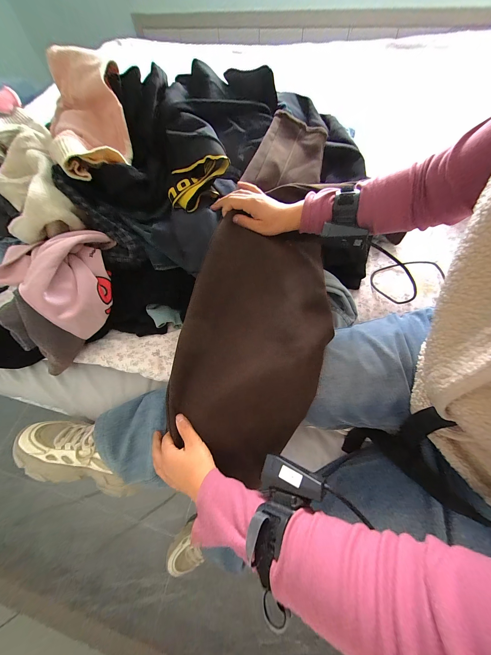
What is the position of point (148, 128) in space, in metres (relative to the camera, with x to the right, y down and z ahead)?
(-0.188, -0.383, 0.425)

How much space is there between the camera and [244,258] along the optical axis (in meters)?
0.392

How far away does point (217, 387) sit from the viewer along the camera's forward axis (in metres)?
0.331

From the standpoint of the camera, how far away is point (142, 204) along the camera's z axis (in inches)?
17.38

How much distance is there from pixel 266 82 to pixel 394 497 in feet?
3.211

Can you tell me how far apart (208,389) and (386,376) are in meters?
0.274

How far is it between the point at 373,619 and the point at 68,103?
0.860m

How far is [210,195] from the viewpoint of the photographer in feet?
1.378

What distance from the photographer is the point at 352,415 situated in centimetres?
34.9

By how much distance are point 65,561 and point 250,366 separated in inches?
39.62

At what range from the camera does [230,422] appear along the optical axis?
319 millimetres

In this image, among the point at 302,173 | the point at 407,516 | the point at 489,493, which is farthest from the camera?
the point at 302,173

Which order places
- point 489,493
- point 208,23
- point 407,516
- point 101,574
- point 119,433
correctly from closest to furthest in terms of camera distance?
point 489,493 → point 407,516 → point 119,433 → point 101,574 → point 208,23

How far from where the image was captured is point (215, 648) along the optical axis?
0.635 m

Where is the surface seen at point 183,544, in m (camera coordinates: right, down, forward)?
(-0.181, 0.634, 0.643)

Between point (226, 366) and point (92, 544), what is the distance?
0.922 m

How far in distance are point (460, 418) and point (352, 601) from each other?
0.579ft

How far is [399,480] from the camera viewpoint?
331 mm

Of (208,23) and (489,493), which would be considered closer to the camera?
(489,493)

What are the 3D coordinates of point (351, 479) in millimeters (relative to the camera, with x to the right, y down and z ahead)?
(173, 249, 360)

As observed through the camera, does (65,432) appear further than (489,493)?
Yes

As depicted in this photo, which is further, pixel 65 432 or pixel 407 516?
pixel 65 432

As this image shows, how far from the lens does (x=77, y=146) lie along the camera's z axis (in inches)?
14.28
